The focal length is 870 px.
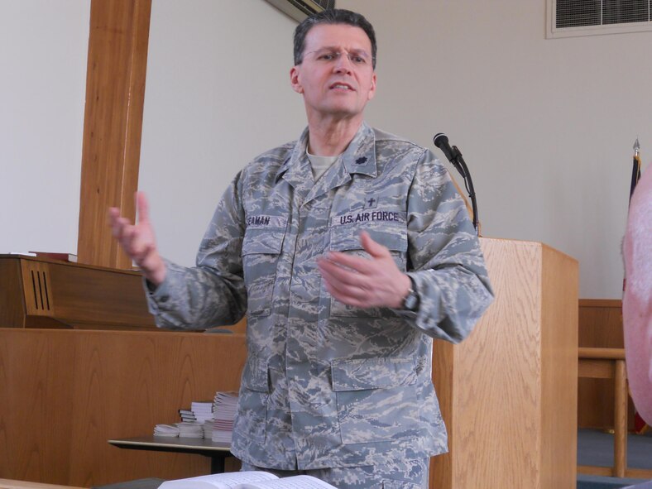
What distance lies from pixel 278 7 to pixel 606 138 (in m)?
2.81

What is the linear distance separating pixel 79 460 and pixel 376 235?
2.03 m

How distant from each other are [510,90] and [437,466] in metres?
5.36

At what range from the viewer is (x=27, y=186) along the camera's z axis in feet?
14.4

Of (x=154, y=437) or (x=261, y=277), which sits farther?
(x=154, y=437)

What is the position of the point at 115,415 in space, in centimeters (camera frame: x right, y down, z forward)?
(-74, 60, 304)

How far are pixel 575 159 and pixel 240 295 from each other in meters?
5.86

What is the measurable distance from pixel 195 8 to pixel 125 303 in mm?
2379

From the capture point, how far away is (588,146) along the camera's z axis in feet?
23.0

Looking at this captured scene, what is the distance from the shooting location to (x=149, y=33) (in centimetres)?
513

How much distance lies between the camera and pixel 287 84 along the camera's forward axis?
684cm

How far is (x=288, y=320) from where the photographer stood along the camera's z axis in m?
1.50

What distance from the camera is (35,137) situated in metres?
4.43

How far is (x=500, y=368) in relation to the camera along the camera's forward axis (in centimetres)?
261

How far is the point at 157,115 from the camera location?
5250 mm

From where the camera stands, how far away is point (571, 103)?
710 cm

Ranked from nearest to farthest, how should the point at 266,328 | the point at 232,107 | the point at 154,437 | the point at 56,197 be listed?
the point at 266,328, the point at 154,437, the point at 56,197, the point at 232,107

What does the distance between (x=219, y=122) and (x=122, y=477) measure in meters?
3.32

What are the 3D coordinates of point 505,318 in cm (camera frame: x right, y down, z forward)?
(55, 23, 265)

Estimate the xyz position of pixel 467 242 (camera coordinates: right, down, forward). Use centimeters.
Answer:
(24, 0, 146)

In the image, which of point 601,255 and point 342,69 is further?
point 601,255

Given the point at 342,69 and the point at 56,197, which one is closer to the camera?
the point at 342,69

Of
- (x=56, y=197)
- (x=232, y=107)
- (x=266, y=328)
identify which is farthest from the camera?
(x=232, y=107)
